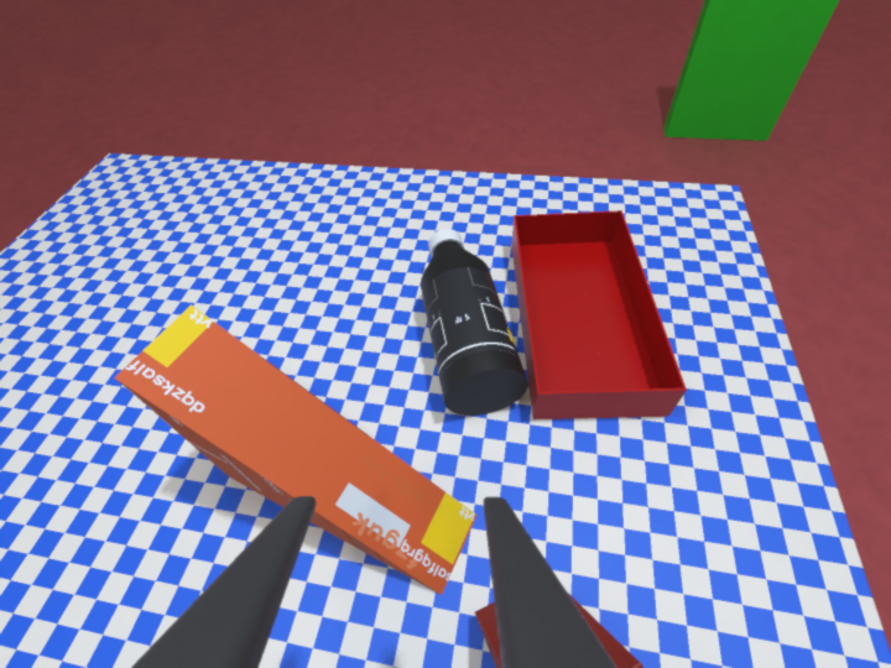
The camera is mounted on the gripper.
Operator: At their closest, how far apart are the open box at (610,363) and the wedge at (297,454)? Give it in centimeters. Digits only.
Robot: 8
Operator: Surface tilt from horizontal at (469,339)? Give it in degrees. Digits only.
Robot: 10
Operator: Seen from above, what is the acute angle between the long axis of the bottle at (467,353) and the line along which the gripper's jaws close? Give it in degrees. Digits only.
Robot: 80
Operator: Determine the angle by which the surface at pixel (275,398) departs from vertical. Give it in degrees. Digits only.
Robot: 52
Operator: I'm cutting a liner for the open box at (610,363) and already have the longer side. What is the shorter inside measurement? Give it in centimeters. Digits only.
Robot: 9
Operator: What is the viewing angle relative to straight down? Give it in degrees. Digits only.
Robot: 38
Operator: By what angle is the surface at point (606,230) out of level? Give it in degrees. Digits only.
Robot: 90
